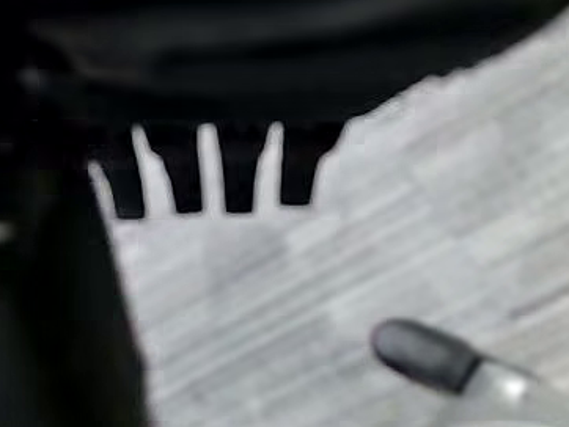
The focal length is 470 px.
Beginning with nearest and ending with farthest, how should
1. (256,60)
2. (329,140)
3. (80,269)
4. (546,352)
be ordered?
(256,60)
(80,269)
(329,140)
(546,352)

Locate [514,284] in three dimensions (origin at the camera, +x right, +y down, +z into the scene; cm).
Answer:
(27.9, 8.8, 61.5)

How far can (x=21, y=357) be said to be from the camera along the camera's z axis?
0.080 metres

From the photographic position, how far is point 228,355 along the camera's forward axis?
2.209 ft

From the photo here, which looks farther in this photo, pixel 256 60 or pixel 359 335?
pixel 359 335

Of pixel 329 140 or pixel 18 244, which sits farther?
pixel 329 140

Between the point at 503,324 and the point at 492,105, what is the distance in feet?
0.898

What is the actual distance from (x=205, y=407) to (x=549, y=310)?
0.467 metres

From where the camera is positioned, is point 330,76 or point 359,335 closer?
point 330,76

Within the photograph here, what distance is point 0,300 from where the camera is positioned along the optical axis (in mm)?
74

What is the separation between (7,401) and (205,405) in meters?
0.647

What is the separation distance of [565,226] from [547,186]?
5.3 centimetres

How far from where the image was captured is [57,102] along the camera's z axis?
0.067m

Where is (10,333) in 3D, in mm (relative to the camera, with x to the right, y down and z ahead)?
(-47, 21, 77)

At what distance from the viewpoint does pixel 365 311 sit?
641 mm

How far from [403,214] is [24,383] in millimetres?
594

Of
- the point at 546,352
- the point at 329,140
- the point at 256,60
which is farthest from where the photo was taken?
the point at 546,352

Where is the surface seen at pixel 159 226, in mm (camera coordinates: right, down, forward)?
(-193, 21, 712)

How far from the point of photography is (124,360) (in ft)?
0.344

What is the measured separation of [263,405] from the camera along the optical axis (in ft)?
2.172

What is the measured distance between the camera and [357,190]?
2.140 ft

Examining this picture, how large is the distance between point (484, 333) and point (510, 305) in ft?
0.151

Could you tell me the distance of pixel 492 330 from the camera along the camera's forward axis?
614 mm
